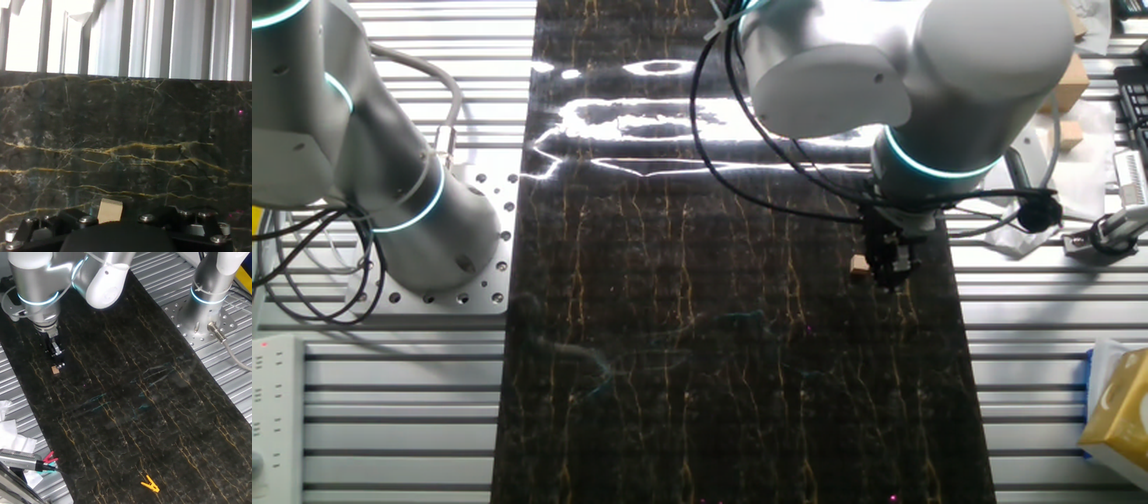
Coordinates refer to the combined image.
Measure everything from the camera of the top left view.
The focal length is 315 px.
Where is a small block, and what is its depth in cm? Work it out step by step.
Pixel: (109, 209)
Edge pixels: (99, 210), (121, 214)
Size in the image = √((121 − 99)² + (214 − 210)²) = 22 px
Physical size ≈ 2.0 cm
Distance = focal length × physical size ÷ size in the image = 315 × 2.0 ÷ 22 = 28.6 cm
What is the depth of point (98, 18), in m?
0.307
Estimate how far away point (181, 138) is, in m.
0.295
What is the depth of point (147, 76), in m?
0.301
